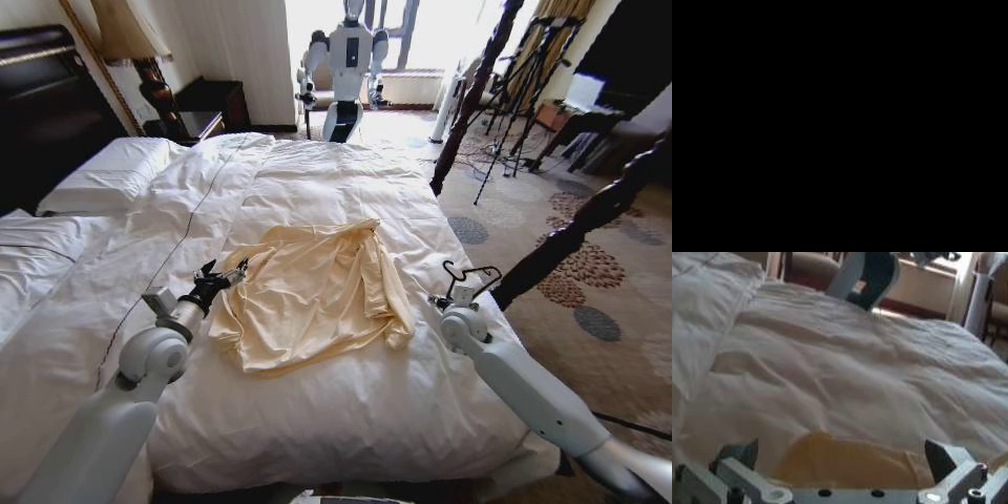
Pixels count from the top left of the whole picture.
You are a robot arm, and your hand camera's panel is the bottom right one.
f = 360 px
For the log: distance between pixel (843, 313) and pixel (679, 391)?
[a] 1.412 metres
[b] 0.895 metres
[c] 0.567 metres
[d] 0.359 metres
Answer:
b
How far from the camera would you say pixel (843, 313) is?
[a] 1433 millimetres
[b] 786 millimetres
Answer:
a
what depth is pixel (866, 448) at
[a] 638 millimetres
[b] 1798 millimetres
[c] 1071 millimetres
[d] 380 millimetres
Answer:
a
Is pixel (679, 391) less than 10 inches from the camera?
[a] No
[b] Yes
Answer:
a
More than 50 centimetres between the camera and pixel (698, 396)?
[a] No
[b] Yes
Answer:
b
